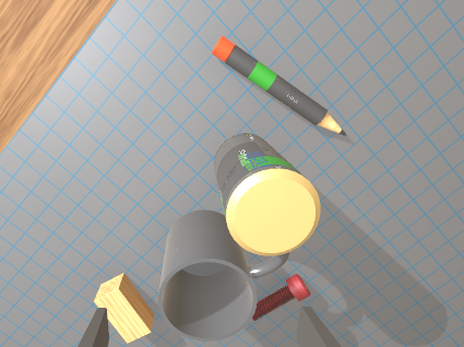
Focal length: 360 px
Query: The can at (x=264, y=196): still ahead of the fingertips after they advance 0.1 metres in the direction they face? Answer yes or no.
Result: no
Query: The mug at (x=209, y=286): still ahead of the fingertips after they advance 0.1 metres in the direction they face? Answer yes or no.
Result: yes
Query: The block at (x=125, y=308): still ahead of the fingertips after they advance 0.1 metres in the direction they face? Answer yes or no.
Result: yes
